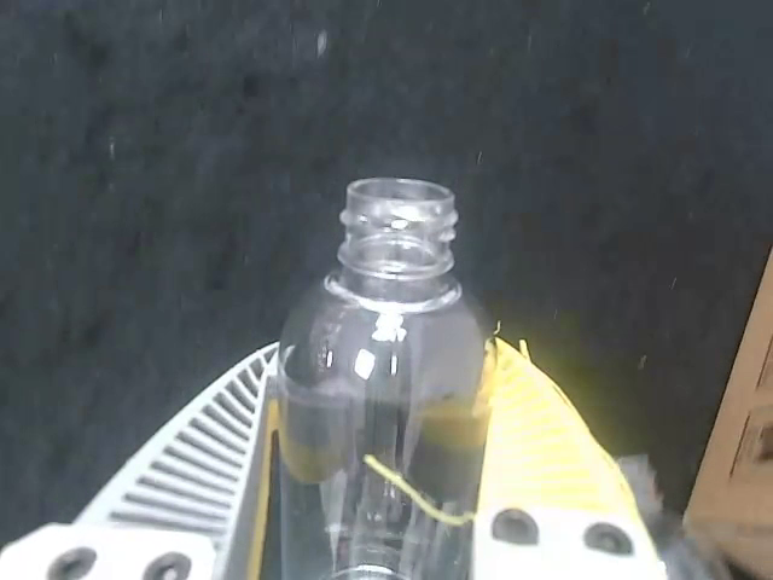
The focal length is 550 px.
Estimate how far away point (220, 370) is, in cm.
16.9
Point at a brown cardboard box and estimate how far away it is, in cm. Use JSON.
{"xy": [731, 502], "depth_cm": 15.2}
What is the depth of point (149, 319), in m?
0.171
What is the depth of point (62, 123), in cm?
19.1
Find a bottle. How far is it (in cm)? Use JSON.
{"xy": [384, 347], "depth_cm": 10.0}
